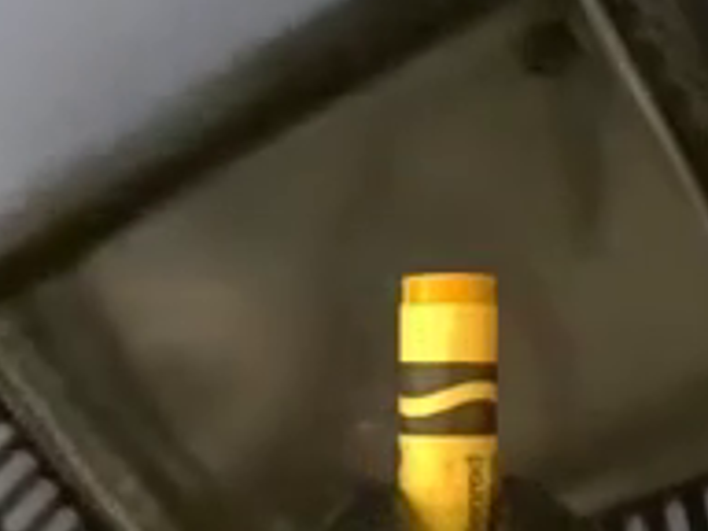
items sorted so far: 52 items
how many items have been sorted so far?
52 items have been sorted so far.
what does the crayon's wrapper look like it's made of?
paper
Quick one: depth of the yellow crayon at (x=451, y=403)?
about 99 millimeters
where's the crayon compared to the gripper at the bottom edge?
between its dark fingers
Next, the distance between the spot at (x=97, y=425) and the yellow crayon at (x=451, y=403).
about 137 millimeters
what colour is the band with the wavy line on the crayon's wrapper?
the band is a dark, blackish colour.
For the surface at (x=451, y=521) and the surface at (x=145, y=473), whose distance to the camera is larger?
the surface at (x=145, y=473)
What distance separates the surface at (x=341, y=127) from the camera?
about 186 millimeters
